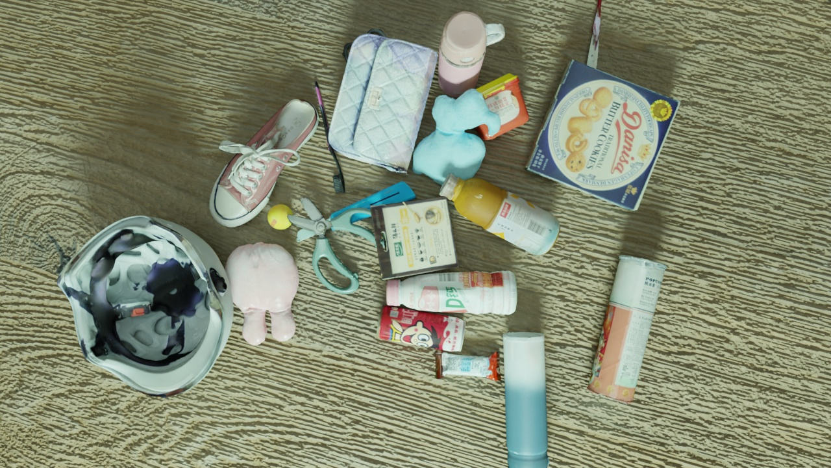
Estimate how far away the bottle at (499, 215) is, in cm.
91.0
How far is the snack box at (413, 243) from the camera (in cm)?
91.8
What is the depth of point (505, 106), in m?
0.88
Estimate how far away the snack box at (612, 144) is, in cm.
92.7
